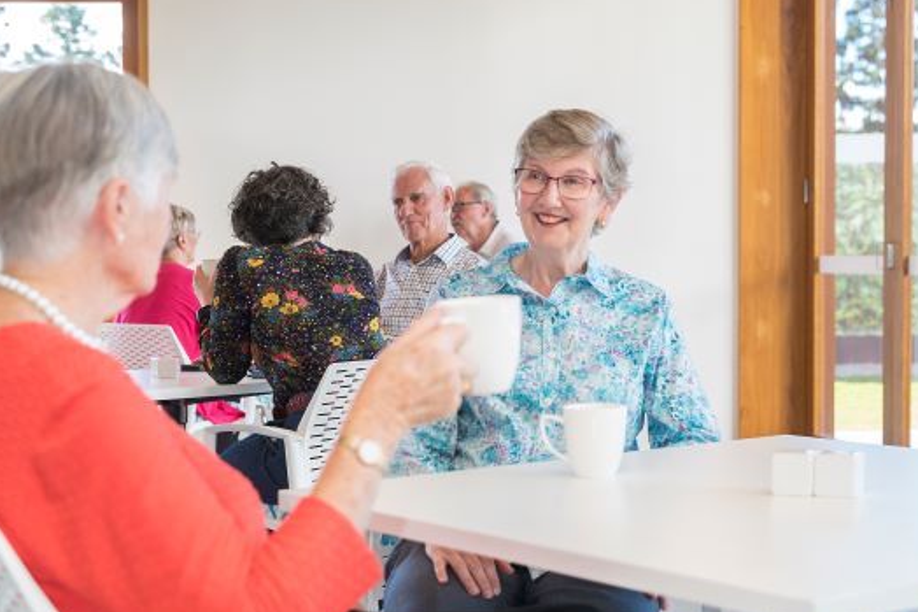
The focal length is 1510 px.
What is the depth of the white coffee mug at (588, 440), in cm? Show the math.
Edge pixels: (539, 436), (625, 436)
True size ~ 11.5 cm
Size in the image = 625 - 539 = 86 px
Distance from the camera = focal length * true size / size in the image = 1510 * 11.5 / 86 = 201.9 cm
